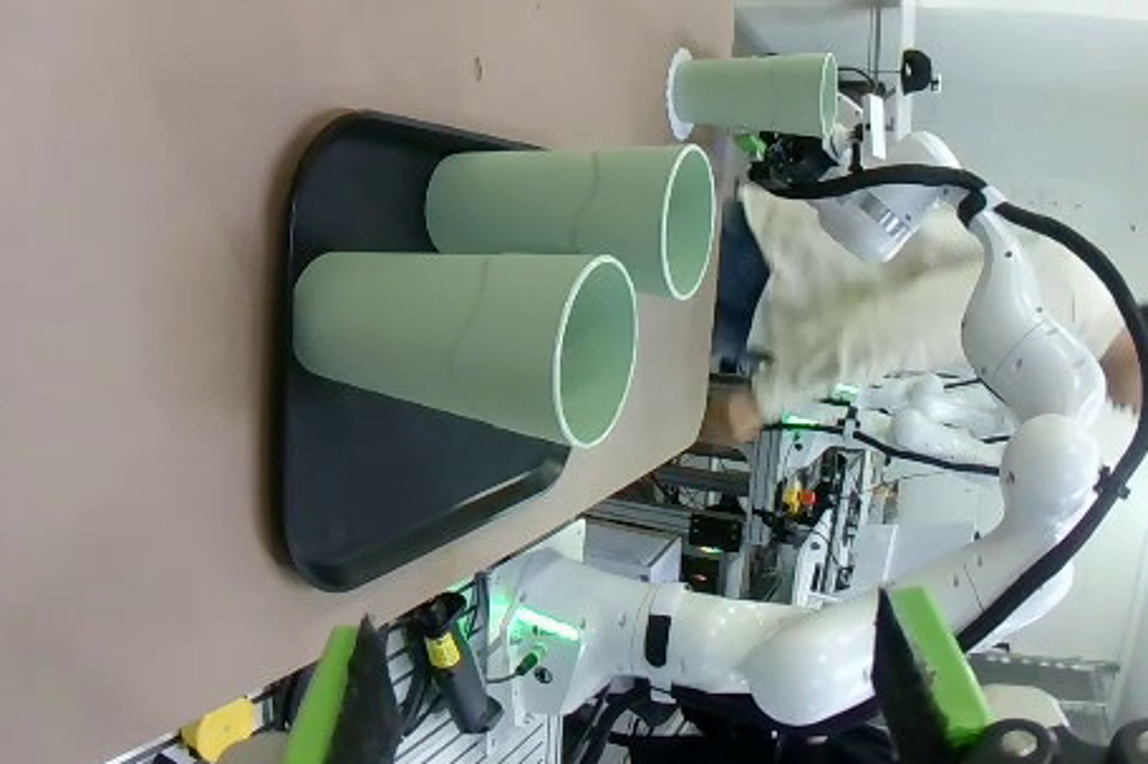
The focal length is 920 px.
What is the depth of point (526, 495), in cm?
67.1
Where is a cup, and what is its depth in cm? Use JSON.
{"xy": [515, 344], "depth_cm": 37.3}
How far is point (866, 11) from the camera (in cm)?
392.6
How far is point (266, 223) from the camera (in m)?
0.42
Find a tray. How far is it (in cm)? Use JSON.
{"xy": [379, 477], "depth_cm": 52.3}
